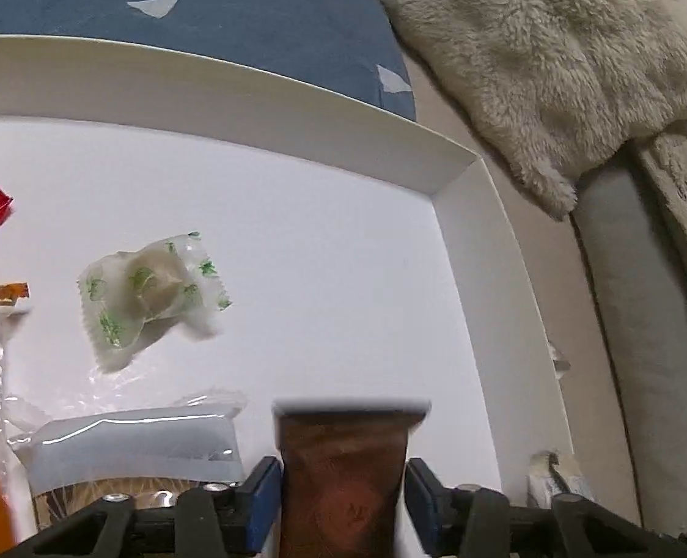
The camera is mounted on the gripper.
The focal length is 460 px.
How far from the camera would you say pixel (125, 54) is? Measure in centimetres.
18.5
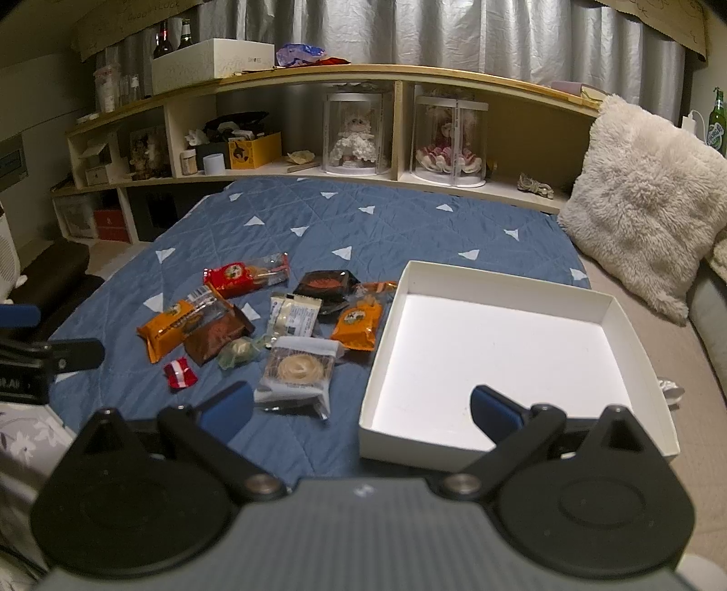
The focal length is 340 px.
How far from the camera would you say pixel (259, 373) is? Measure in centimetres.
35.7
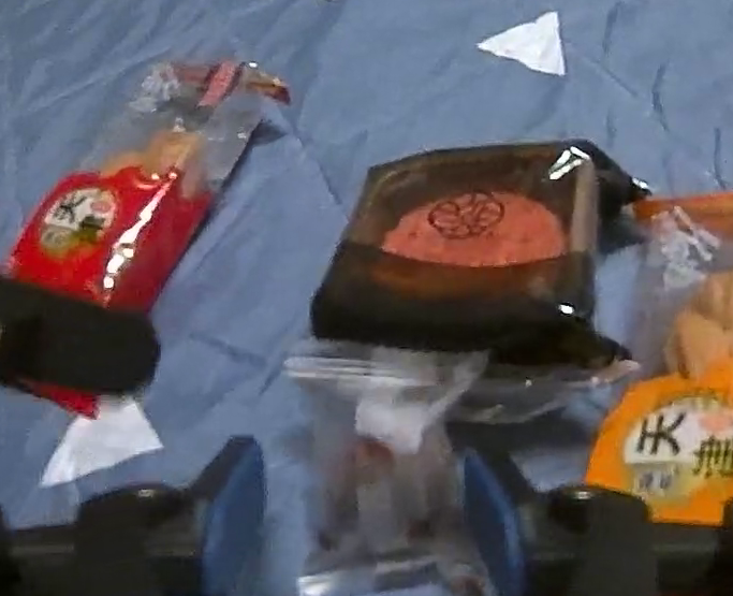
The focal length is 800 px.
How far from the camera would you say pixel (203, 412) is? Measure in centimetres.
20.6
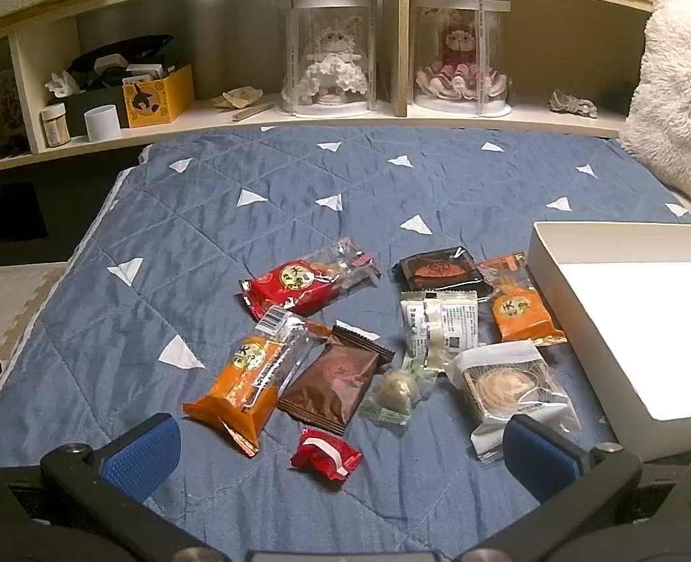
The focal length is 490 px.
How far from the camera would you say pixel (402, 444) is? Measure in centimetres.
32.2
